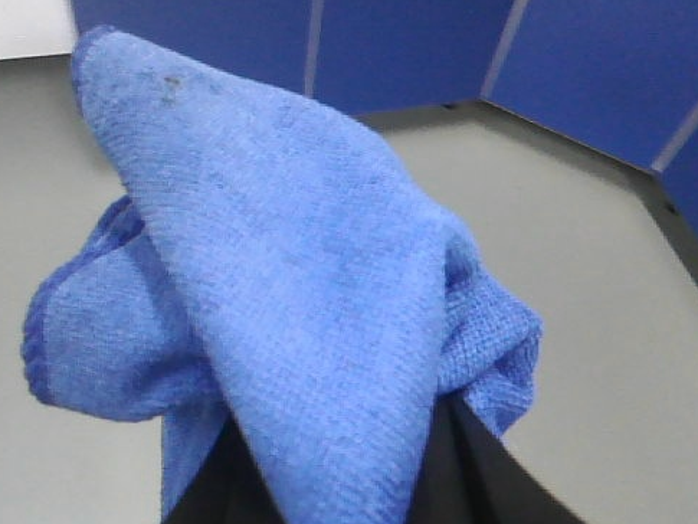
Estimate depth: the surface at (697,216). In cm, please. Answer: 143.5 centimeters.
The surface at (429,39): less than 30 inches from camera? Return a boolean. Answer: False
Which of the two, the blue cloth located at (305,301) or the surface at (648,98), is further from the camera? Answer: The surface at (648,98).
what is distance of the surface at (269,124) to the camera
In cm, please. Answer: 12.4 centimeters.
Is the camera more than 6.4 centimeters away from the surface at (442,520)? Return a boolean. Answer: True
